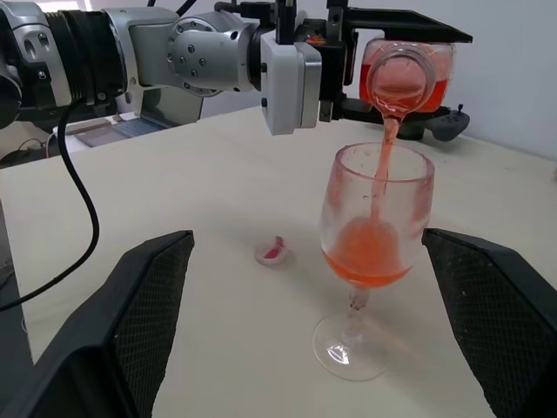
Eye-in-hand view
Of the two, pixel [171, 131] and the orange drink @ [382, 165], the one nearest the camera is the orange drink @ [382, 165].
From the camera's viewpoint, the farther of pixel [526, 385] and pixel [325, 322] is pixel [325, 322].
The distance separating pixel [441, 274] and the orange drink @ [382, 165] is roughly 12 centimeters.
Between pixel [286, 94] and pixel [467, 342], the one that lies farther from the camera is pixel [286, 94].
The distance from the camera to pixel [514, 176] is 56 centimeters.
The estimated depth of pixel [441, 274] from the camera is 9 centimeters.
